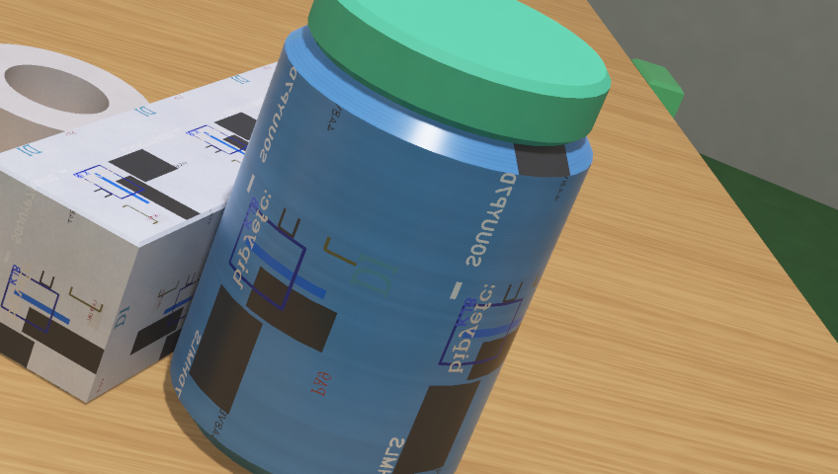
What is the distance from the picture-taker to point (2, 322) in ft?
1.396

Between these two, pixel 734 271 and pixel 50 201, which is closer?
pixel 50 201

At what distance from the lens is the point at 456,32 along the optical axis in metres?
0.394

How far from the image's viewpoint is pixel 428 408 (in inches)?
16.22

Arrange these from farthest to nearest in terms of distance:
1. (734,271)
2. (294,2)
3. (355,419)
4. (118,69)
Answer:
(294,2)
(734,271)
(118,69)
(355,419)

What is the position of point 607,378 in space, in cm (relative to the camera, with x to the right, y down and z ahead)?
(5.7, 4.3, 54.2)

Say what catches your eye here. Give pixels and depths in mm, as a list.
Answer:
- jar [386,234]: 389 mm

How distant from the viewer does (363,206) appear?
388mm

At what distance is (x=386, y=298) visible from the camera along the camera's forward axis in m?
0.395

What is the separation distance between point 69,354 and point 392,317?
80 millimetres

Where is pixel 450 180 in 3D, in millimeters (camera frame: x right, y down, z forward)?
(7, -12, 384)

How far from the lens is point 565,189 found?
1.318 feet

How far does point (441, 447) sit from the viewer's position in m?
0.423

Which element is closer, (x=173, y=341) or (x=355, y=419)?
(x=355, y=419)

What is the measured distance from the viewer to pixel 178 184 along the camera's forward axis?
0.443m

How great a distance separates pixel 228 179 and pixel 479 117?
98mm

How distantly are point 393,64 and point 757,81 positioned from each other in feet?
11.554

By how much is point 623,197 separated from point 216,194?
0.282 meters
